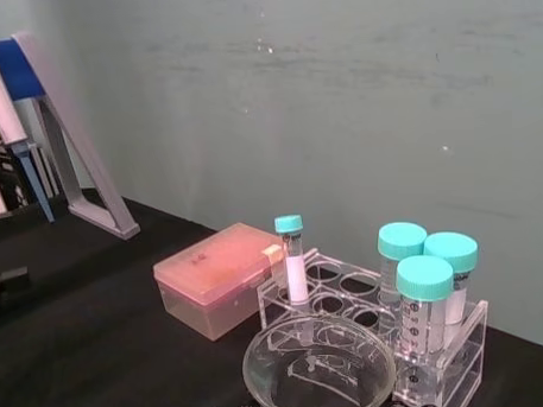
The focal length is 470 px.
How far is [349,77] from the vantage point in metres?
0.727

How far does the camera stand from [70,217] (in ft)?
2.377

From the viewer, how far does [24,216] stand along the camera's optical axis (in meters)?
0.749

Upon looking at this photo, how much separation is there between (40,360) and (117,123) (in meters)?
0.934

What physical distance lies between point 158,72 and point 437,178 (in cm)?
67.1

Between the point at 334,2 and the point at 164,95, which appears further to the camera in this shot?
the point at 164,95

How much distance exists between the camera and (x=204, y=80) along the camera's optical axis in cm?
96.0

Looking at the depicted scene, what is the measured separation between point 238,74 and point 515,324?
2.099 feet

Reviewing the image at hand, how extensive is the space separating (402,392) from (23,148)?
474mm

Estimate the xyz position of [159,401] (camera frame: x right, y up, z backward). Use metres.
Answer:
(-0.089, -0.159, -0.374)

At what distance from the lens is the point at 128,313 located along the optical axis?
1.590 ft

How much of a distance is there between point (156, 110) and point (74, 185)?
17.27 inches

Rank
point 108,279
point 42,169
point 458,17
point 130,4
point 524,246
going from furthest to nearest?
point 42,169
point 130,4
point 524,246
point 458,17
point 108,279

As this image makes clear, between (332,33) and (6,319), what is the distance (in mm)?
581

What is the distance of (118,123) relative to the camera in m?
1.274

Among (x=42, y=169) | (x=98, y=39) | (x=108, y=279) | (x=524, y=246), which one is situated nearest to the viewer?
(x=108, y=279)

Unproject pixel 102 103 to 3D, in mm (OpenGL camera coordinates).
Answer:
(-460, 272, -1286)

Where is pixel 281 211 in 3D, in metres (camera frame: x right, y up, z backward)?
(0.020, -0.017, -0.960)

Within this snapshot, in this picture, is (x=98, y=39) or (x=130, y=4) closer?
(x=130, y=4)

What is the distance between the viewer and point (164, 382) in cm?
39.2

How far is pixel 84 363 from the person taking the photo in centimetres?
42.4

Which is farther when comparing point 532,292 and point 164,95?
point 164,95

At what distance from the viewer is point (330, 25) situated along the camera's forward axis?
715 mm
